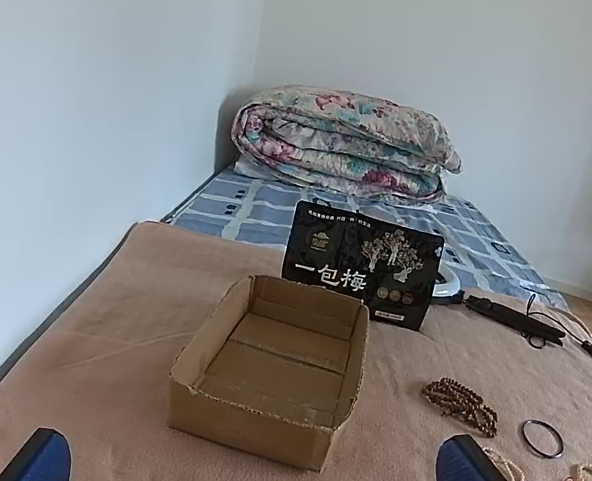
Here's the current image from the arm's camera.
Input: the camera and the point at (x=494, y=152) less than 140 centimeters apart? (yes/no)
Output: no
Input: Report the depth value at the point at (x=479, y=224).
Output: 152 centimeters
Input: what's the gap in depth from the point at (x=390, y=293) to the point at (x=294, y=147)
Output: 72 centimeters
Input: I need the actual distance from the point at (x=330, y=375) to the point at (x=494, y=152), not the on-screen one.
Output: 166 centimeters
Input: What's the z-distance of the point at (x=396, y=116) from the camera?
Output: 135 centimeters
